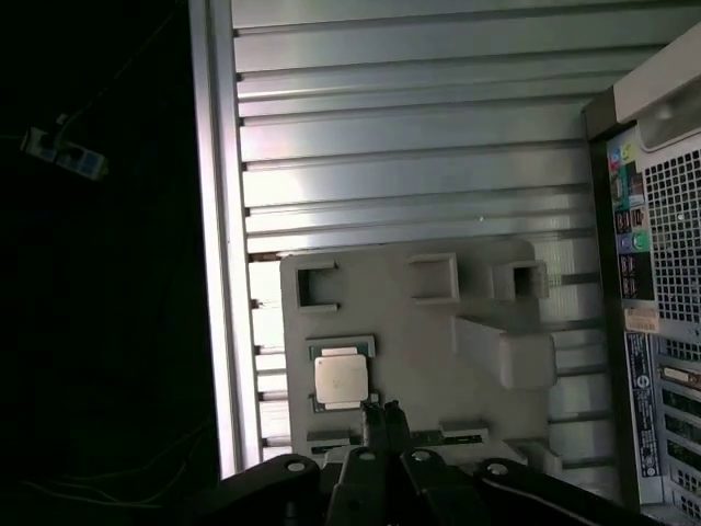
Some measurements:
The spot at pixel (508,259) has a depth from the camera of 37.0 centimetres.
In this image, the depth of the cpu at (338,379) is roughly 35.1 centimetres.
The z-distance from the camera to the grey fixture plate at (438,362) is 36.6 centimetres.
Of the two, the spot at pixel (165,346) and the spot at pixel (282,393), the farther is the spot at pixel (165,346).
